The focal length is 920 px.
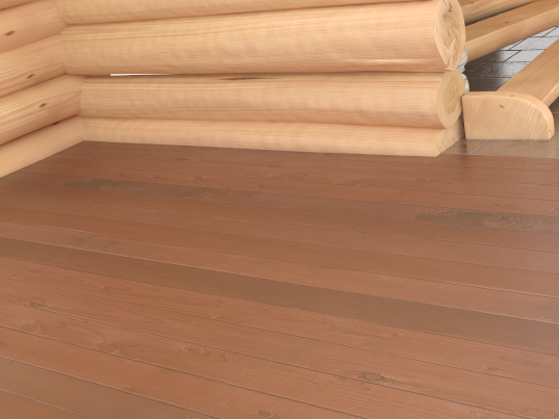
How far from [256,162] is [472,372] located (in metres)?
2.95

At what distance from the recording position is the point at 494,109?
5427mm

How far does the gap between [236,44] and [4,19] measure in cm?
180

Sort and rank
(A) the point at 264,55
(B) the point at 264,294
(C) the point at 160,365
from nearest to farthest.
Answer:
1. (C) the point at 160,365
2. (B) the point at 264,294
3. (A) the point at 264,55

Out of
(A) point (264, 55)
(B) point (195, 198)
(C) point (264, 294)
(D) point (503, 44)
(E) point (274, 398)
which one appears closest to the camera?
(E) point (274, 398)

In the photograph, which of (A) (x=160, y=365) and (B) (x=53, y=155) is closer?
(A) (x=160, y=365)

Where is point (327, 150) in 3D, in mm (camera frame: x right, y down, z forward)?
(300, -372, 5816)

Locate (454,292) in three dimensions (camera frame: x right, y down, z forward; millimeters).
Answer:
(711, 339, 3758)

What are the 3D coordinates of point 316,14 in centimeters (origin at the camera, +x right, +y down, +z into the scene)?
(23, -118, 559)

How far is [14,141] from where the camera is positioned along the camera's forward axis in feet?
22.4

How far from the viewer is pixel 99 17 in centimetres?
668

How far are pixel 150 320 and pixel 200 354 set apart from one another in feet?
1.46

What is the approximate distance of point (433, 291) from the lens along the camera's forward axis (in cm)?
380

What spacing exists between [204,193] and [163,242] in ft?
2.33

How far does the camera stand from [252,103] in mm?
6121

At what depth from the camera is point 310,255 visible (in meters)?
4.36

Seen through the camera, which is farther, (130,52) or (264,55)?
(130,52)

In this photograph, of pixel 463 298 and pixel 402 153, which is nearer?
pixel 463 298

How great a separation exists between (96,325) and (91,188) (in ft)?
6.83

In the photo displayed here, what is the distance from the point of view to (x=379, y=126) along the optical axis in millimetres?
5672

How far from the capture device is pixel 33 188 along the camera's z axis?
6192mm

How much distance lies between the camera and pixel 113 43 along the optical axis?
6.66m

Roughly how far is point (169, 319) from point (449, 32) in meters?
2.42
